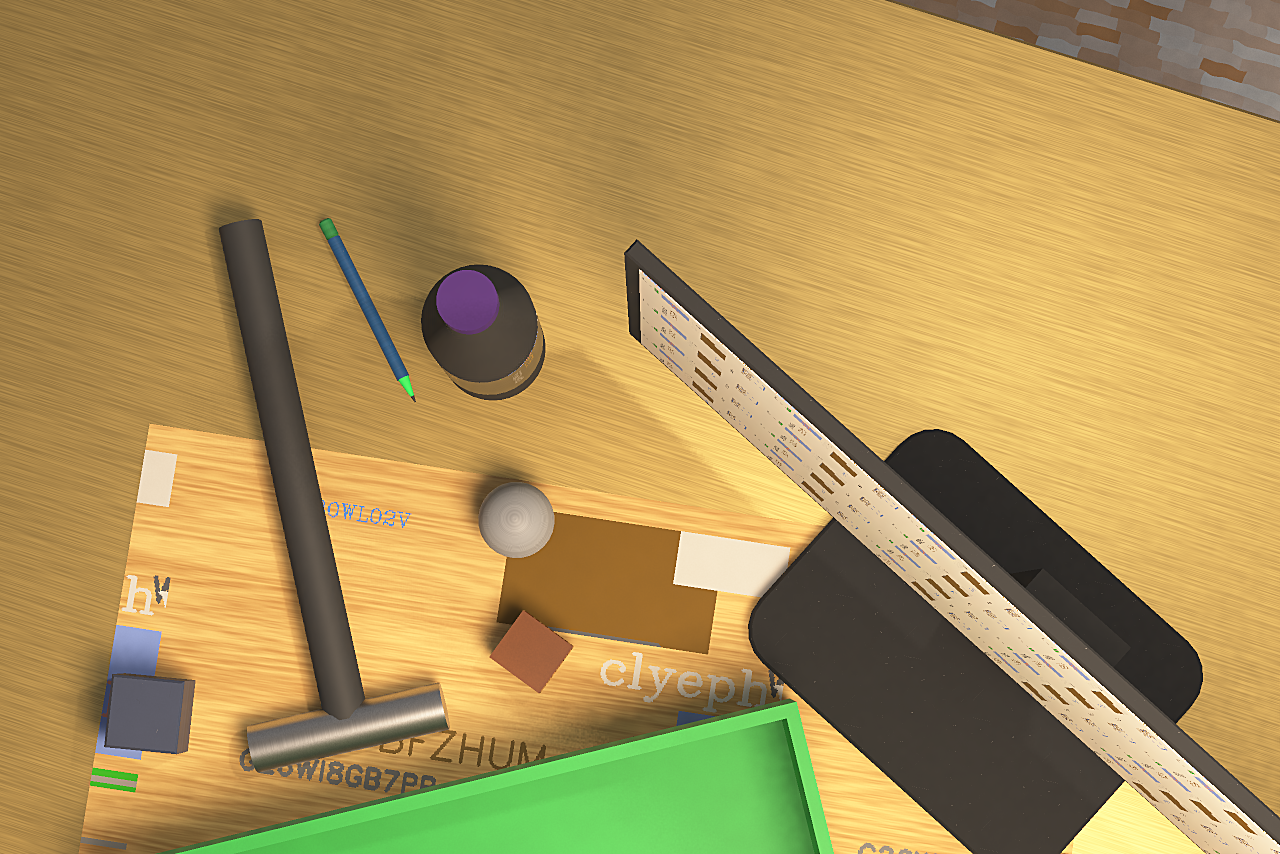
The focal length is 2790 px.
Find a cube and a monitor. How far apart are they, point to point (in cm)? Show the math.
Cube: pixel (149, 713), depth ≈ 154.1 cm
Monitor: pixel (917, 658), depth ≈ 157.2 cm
Offset in the image plane ≈ 42.7 cm
Depth offset = 157.2 - 154.1 = 3.1 cm
Total distance = √(offset in the image plane² + depth offset²) = √(42.7² + 3.1²) = 42.8 cm
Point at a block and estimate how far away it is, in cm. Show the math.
Position in the image: (531, 651)
Opposite edges: (506, 633), (556, 669)
Apparent size = √((556 - 506)² + (669 - 633)²) = 62 px
Real size ≈ 3.5 cm
Distance from the camera = focal length · real size / apparent size = 2790 · 3.5 / 62 = 157.5 cm
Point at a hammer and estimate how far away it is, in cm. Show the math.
Position in the image: (308, 544)
Opposite edges: (233, 222), (352, 750)
Apparent size = √((352 - 233)² + (750 - 222)²) = 541 px
Real size ≈ 30.4 cm
Distance from the camera = focal length · real size / apparent size = 2790 · 30.4 / 541 = 156.8 cm
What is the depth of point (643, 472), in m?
1.591
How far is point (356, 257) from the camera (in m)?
1.600
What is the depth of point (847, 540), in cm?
157.7
